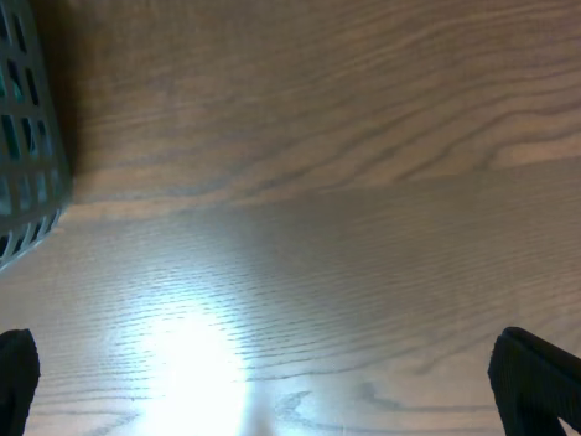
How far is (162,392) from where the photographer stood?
36.6 cm

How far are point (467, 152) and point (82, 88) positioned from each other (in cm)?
31.9

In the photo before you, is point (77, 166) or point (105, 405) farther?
point (105, 405)

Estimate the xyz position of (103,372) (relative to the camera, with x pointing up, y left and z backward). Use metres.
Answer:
(-0.142, 0.172, -0.360)

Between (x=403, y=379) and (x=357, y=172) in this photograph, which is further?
(x=403, y=379)

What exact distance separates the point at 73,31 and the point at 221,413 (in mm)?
353

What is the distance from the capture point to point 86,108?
1.040 ft

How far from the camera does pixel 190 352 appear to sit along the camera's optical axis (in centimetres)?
36.0

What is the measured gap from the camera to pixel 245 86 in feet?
1.05

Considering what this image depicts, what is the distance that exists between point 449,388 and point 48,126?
406mm

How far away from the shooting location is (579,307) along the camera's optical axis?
369 millimetres

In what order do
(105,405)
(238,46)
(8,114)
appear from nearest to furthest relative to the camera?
(8,114) → (238,46) → (105,405)

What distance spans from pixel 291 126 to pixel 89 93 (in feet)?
0.54

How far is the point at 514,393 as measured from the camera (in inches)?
3.50

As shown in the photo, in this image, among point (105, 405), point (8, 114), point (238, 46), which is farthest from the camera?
point (105, 405)

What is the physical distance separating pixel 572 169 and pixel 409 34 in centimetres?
17.9

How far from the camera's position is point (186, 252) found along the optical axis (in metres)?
0.34

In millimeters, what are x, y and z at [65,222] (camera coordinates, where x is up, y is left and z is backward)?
(-4, 193, -333)

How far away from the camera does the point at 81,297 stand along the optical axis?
0.35 meters

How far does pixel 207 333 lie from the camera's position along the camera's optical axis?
358 millimetres

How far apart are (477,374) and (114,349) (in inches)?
13.13

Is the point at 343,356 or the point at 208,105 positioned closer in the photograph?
the point at 208,105

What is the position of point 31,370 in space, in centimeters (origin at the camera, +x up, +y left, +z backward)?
(-3.6, 6.1, -9.1)
